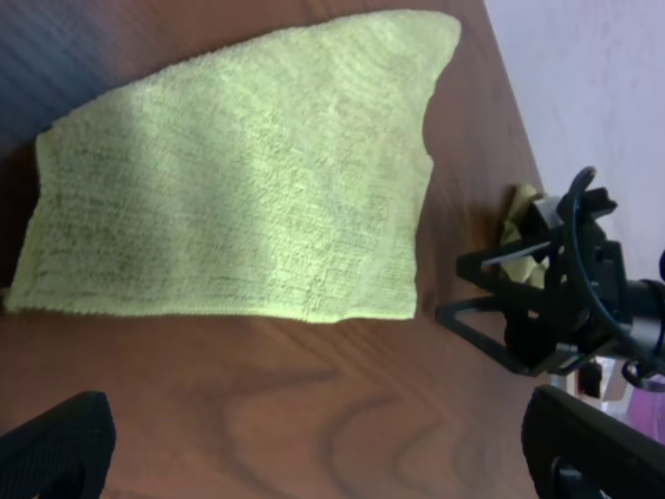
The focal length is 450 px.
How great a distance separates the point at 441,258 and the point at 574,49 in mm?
470

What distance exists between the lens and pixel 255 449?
0.211 m

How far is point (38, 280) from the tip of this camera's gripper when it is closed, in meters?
0.086

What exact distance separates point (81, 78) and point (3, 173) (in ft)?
0.140

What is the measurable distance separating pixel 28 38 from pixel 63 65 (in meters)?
0.012

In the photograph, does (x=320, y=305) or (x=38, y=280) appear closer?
(x=38, y=280)

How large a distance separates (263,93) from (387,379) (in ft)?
0.722

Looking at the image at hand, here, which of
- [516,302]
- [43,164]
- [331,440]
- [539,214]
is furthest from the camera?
[539,214]

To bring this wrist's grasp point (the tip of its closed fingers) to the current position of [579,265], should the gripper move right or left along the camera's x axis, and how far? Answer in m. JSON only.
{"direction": "right", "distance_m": 0.151}

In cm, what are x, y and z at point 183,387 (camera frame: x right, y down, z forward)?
(-6.0, 5.6, 17.8)

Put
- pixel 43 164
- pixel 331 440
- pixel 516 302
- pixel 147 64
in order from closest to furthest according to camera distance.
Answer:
pixel 43 164 < pixel 147 64 < pixel 331 440 < pixel 516 302

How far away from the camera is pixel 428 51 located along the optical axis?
0.346 meters

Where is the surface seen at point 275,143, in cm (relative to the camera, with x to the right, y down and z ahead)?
(-2.6, -4.8, 20.4)

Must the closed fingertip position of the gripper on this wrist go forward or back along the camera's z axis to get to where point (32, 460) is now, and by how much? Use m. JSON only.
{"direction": "back", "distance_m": 0.023}

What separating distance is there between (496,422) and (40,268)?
58.1cm

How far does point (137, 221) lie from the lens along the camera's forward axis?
143 mm

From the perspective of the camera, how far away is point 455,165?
18.66 inches

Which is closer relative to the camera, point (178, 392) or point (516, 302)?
point (178, 392)

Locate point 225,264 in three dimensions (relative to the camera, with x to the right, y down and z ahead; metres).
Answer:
(-0.045, 0.006, 0.186)

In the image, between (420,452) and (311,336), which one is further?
(420,452)

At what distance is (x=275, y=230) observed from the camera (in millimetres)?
206

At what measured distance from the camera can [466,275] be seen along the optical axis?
298 millimetres

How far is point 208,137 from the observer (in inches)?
6.78

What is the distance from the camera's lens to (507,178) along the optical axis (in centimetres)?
67.4

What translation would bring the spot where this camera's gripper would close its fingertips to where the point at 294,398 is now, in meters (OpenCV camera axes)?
(-0.015, 0.045, 0.142)

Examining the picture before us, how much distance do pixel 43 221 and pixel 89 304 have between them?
34 mm

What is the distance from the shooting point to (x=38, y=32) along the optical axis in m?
0.136
